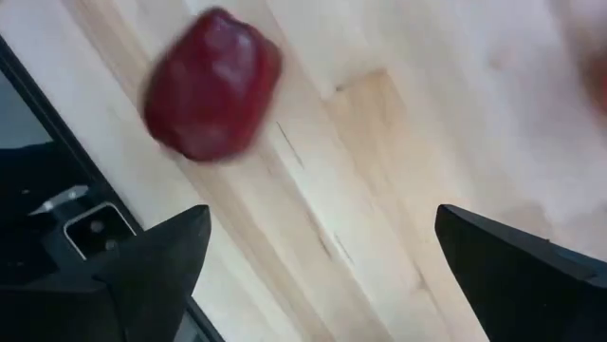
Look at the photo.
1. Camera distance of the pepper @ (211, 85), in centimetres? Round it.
I'd say 16 centimetres.
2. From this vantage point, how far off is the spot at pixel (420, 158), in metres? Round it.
The depth is 0.20 metres.
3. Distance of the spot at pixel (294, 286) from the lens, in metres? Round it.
About 0.25 metres.
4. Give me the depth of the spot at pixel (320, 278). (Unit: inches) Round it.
The depth is 10 inches.
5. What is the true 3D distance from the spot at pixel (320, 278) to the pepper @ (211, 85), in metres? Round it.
Best guess: 0.17 metres.
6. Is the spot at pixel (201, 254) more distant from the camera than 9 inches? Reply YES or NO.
NO
